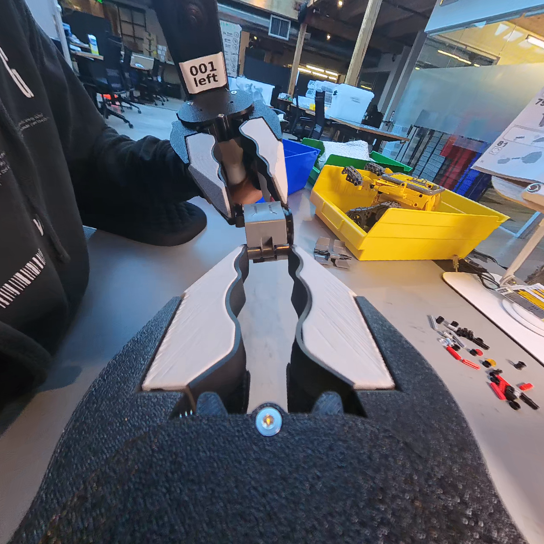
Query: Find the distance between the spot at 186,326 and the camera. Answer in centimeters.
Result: About 8 centimeters
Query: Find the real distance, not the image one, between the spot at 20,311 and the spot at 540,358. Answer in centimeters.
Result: About 52 centimeters
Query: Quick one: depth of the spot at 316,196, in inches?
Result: About 19 inches
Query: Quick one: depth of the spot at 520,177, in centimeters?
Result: About 33 centimeters
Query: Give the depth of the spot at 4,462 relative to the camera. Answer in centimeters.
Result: About 14 centimeters
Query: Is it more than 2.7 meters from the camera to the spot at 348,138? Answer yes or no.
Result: Yes
